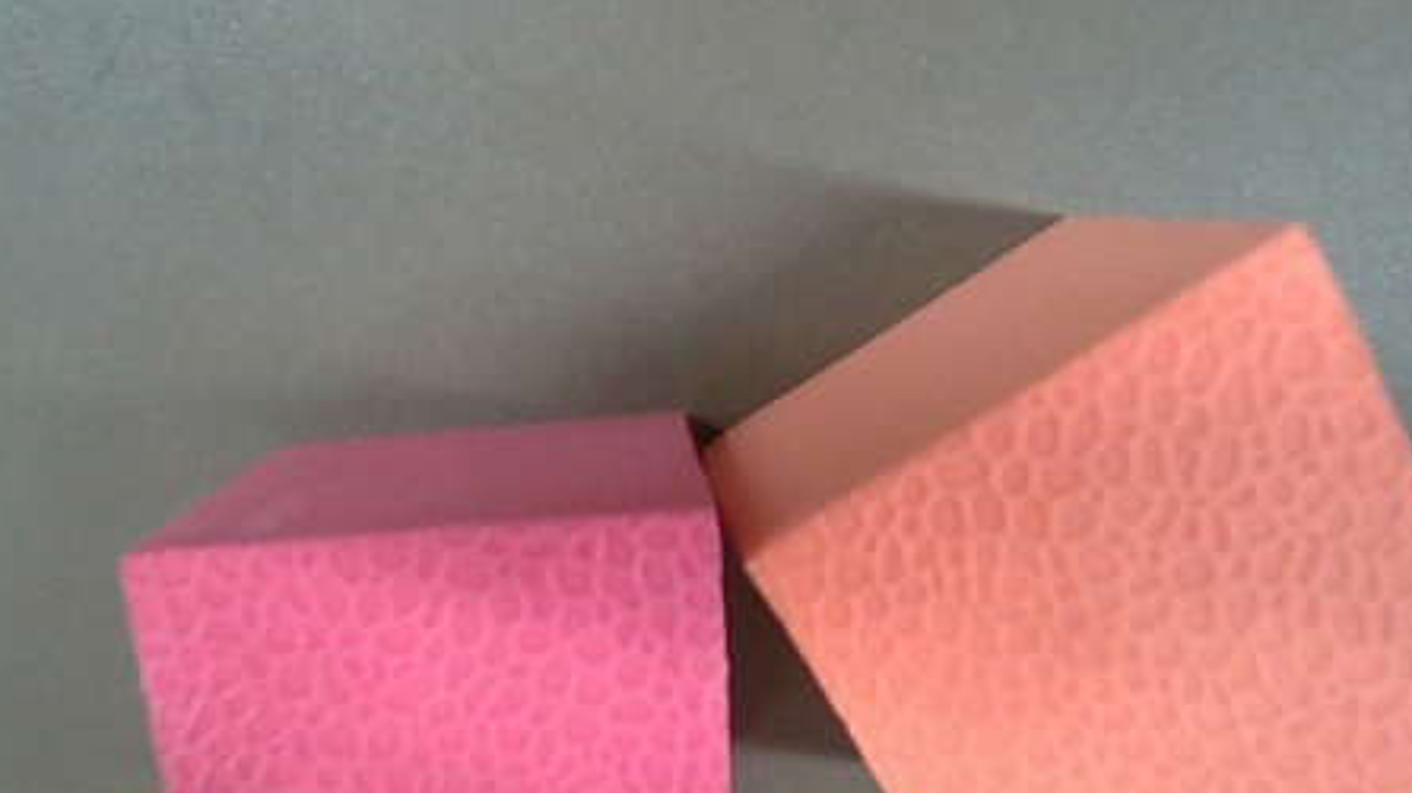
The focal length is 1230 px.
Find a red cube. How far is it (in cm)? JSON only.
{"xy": [461, 740], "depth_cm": 12.6}
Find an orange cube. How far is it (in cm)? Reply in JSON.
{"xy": [1128, 632], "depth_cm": 12.0}
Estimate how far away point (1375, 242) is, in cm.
16.7
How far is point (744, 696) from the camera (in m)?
0.190
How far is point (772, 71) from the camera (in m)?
0.164
